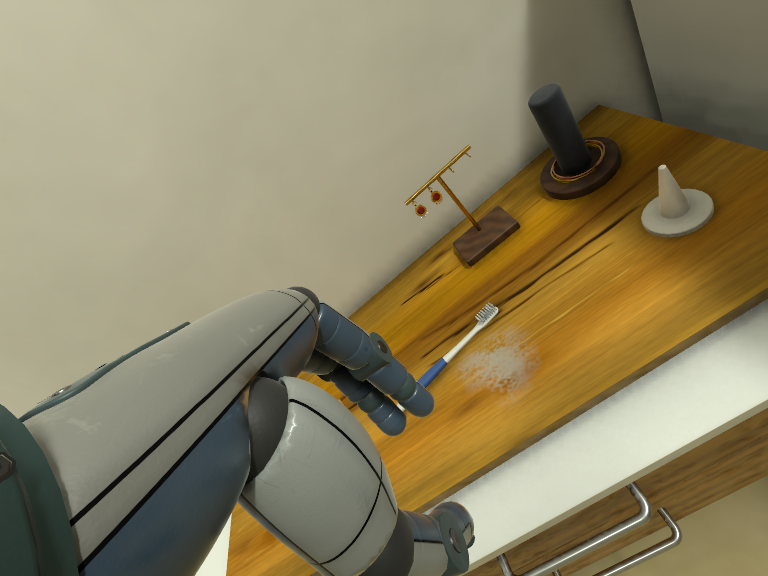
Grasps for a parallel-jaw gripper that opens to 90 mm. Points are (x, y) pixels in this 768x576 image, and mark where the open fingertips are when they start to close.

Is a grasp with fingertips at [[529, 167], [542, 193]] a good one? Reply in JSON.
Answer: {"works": false, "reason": "finger_hits_object"}

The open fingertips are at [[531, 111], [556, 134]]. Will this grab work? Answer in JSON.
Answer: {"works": true}

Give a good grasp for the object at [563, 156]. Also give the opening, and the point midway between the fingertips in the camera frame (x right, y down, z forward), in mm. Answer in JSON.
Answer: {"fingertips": [[530, 129], [578, 100]], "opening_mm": 58, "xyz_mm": [205, -209, 450]}

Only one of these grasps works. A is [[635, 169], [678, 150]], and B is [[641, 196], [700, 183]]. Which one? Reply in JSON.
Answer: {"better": "B", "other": "misses"}

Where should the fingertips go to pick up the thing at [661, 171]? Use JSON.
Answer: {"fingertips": [[648, 196], [692, 182]]}

